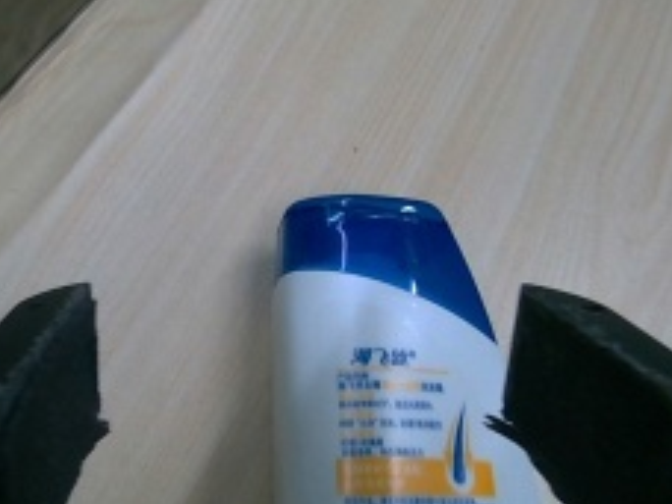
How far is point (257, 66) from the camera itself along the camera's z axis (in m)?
0.21

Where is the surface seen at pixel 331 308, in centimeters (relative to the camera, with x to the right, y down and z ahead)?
(-0.1, 1.3, 14.6)

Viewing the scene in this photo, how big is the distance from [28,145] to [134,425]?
0.09 meters

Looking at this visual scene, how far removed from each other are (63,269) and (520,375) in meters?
0.13

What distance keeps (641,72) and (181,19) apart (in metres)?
0.17

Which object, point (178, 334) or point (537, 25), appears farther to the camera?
point (537, 25)

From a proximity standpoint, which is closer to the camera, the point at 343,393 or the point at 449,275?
the point at 343,393

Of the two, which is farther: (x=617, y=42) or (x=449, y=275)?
(x=617, y=42)

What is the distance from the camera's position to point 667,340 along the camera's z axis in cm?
20.3

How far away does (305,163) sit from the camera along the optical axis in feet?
0.67

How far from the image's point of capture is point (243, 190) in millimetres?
194

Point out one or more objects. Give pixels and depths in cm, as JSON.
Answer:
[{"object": "bottle", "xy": [405, 417], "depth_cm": 13.6}]

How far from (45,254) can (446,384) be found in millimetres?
113

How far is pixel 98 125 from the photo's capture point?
19.3 centimetres

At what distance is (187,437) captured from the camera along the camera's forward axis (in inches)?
6.28

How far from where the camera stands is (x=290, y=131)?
0.21m

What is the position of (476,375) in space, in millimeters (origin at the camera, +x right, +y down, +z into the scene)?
(31, 28, 148)

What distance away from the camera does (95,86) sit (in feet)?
0.65
